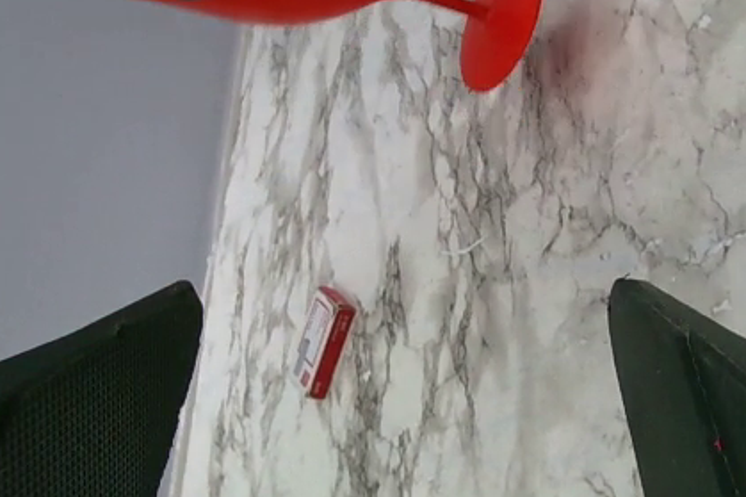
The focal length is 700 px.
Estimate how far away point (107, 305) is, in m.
0.683
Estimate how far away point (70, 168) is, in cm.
68.2
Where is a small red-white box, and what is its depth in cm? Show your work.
Location: (332, 312)
Edge pixels: (305, 391), (338, 293)
Size in pixels = sqrt((338 - 305)**2 + (391 - 293)**2) = 103 px
Real size ~ 7.1 cm
Distance from the camera = focal length * real size / size in pixels = 700 * 7.1 / 103 = 48.3 cm
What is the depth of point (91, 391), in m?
0.100
